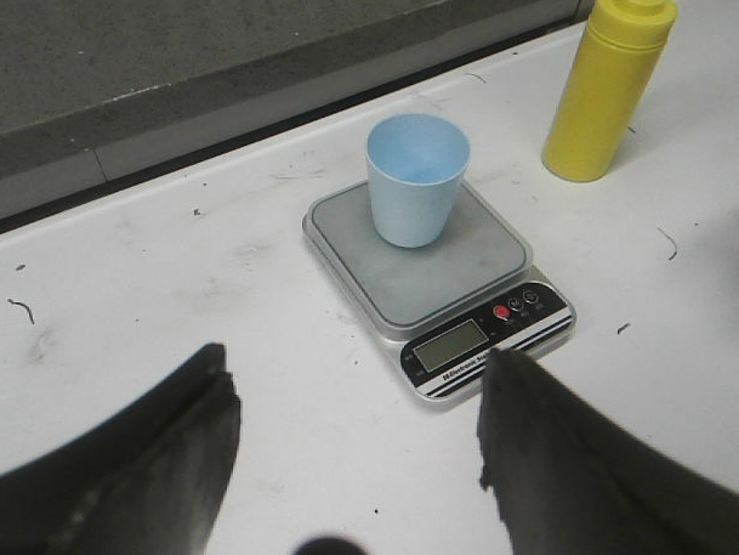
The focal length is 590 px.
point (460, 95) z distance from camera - 25.7 in
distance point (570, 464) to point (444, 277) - 14.6 in
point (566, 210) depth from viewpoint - 21.7 in
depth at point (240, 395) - 17.0 in
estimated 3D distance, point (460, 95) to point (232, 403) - 23.5 in
